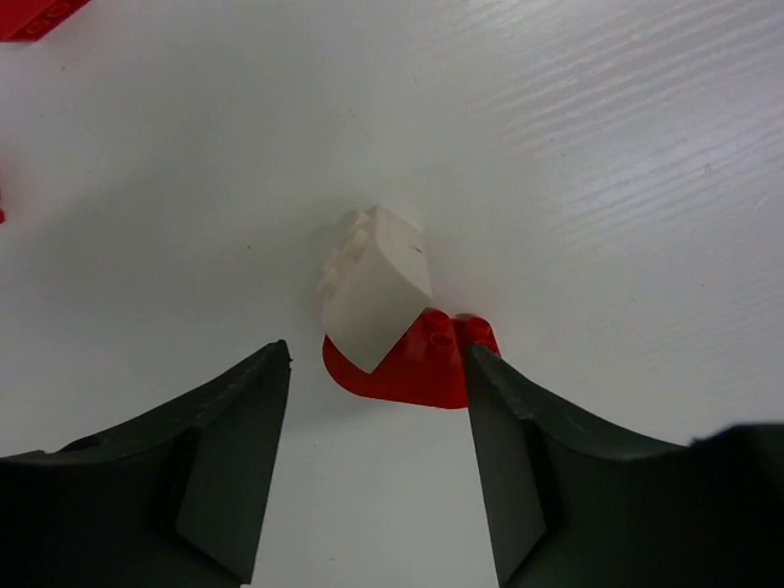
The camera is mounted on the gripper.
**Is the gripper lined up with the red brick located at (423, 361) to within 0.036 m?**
yes

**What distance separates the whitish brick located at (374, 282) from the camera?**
0.136 m

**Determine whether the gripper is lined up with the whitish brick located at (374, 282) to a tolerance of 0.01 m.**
no

